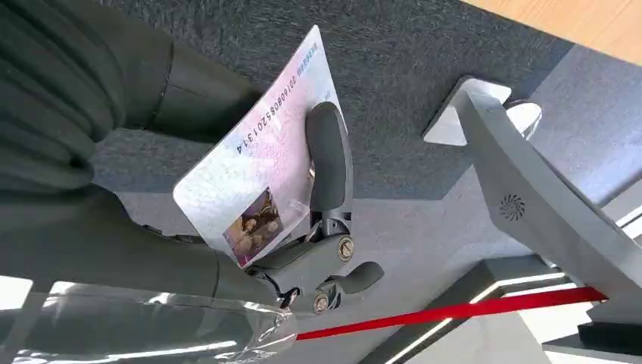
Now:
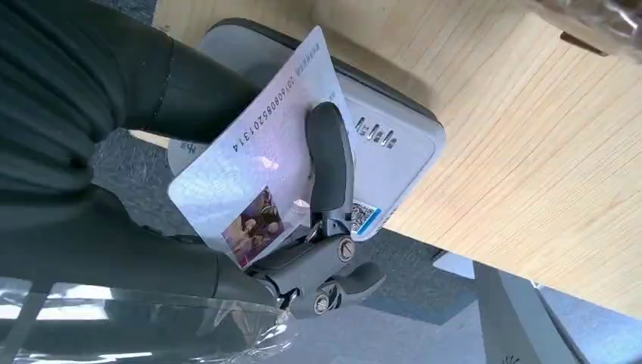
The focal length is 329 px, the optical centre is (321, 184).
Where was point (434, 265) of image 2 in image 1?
[425, 139]
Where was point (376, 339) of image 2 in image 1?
[385, 226]
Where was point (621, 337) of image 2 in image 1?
[601, 170]
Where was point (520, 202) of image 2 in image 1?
out of view
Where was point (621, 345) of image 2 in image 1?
[602, 177]
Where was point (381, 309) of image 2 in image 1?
[384, 196]
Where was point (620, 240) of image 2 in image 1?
out of view
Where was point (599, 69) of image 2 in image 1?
out of view
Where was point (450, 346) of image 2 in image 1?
[453, 217]
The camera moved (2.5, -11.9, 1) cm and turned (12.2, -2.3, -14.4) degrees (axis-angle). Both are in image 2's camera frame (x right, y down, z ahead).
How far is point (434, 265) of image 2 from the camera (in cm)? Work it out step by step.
Same point in image 1: (425, 139)
Lens distortion: small
With the camera's turn undone = (425, 139) rotated by (-12.2, 2.3, 14.4) degrees = (439, 238)
Shift in y = 238 - 265 = -27 px
Pixels from centre = 238 - 184 = 54 px
Depth = (focal length * move down - pixels from centre * move ahead) / shift = (329 * (-11.9) - 54 * 1) / (-27) = (-3915.1 - 54) / (-27) = -3969.1 / (-27) = 147.0 cm
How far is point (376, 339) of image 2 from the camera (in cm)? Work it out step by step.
Same point in image 1: (385, 226)
Lens distortion: small
With the camera's turn undone = (385, 226) rotated by (-12.2, 2.3, 14.4) degrees = (380, 318)
Shift in y = 318 - 339 = -21 px
Pixels from centre = 318 - 184 = 134 px
Depth = (focal length * move down - pixels from centre * move ahead) / shift = (329 * (-11.9) - 134 * 1) / (-21) = (-3915.1 - 134) / (-21) = -4049.1 / (-21) = 192.8 cm
